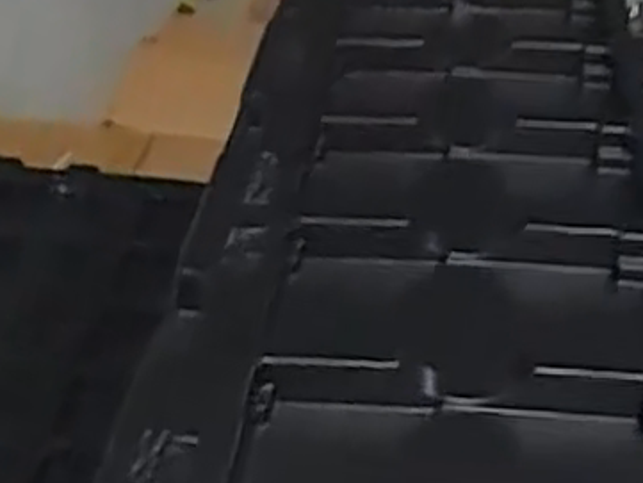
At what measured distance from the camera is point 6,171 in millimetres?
1042

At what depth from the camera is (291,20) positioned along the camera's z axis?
2.364 ft

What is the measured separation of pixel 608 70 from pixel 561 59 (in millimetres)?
23

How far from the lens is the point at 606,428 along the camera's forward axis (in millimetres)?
360

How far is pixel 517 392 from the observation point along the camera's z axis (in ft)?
1.19

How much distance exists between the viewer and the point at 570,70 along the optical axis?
57.1cm

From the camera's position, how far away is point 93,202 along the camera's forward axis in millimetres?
1052

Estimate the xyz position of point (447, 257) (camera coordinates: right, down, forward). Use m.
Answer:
(0.046, 0.006, 0.436)

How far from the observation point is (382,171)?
0.50m

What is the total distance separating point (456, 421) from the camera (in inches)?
14.37

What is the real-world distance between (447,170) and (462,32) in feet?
0.61

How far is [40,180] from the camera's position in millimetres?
1062

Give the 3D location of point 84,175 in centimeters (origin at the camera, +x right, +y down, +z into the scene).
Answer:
(-20.1, -5.5, 106.3)

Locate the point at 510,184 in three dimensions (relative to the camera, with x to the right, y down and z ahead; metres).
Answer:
(0.079, -0.024, 0.505)
